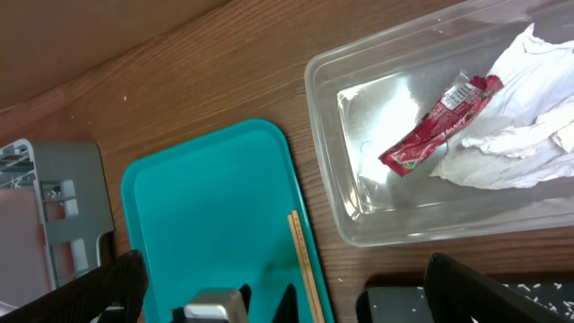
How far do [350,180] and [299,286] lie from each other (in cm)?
15.7

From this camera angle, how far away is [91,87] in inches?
20.95

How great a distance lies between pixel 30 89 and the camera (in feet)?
1.843

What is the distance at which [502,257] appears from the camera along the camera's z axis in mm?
311

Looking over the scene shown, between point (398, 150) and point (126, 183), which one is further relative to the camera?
point (126, 183)

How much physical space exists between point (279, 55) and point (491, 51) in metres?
0.252

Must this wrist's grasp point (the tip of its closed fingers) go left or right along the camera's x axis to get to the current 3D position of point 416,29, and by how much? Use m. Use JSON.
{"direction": "right", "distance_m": 0.118}

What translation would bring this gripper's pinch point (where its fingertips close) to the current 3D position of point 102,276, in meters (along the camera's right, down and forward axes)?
(-0.046, -0.005, -0.021)

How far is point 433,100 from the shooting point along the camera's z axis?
0.335 meters

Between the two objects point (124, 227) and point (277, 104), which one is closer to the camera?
point (277, 104)

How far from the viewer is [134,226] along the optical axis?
1.569ft

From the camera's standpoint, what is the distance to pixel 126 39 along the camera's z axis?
0.470 meters

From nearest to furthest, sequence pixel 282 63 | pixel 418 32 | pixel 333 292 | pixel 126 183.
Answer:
pixel 418 32
pixel 333 292
pixel 282 63
pixel 126 183

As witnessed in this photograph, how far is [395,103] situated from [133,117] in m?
0.418

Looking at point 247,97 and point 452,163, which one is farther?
point 247,97

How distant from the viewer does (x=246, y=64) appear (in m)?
0.422

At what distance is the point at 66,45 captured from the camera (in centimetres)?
45.1

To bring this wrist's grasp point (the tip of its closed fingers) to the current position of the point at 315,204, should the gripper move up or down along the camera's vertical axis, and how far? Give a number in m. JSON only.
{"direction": "down", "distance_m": 0.023}

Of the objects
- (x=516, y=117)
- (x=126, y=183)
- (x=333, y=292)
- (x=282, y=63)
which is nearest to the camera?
(x=516, y=117)

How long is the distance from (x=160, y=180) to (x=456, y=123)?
1.377ft

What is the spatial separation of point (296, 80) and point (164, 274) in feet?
1.201

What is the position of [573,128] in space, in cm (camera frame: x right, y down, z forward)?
(27.1, -2.9, 27.0)

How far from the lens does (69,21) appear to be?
40.2 centimetres

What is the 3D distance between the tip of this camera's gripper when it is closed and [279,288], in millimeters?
333

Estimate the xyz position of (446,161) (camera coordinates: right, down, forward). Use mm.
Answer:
(176, 1, 314)

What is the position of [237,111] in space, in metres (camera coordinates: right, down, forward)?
(-0.069, -0.071, 0.426)

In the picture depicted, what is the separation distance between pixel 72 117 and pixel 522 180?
698 millimetres
